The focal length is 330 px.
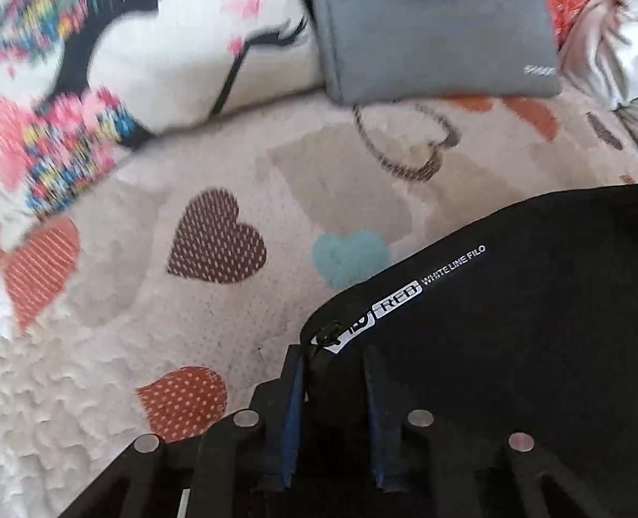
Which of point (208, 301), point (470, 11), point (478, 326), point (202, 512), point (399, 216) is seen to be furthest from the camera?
point (470, 11)

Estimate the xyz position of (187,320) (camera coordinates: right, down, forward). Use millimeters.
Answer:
(-85, 39, 199)

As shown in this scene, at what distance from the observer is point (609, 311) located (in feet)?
0.552

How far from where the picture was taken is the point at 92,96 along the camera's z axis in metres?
0.193

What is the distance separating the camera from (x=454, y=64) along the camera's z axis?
1.009ft

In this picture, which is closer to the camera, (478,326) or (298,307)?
(478,326)

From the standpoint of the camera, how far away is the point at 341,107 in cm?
30.8

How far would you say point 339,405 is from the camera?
0.122 meters

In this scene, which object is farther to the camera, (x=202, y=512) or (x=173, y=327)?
(x=173, y=327)

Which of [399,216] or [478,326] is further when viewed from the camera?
[399,216]

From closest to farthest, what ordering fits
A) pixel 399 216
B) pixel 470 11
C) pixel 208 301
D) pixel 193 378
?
pixel 193 378, pixel 208 301, pixel 399 216, pixel 470 11

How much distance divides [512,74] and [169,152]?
41.9cm

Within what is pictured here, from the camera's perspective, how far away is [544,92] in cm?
35.4

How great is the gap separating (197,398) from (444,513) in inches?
6.48

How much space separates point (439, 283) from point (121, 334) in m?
0.199

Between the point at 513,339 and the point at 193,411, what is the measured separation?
0.595 feet

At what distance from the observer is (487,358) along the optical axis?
136mm

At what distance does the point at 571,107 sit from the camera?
0.365 metres

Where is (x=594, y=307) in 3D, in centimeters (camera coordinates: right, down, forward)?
(19.3, 3.3, 17.0)

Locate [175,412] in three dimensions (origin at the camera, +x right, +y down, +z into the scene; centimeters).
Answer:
(-8.6, 9.0, 16.8)

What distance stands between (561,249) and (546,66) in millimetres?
351

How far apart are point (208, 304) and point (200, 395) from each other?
0.059 metres

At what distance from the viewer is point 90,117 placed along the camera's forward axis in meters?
0.201
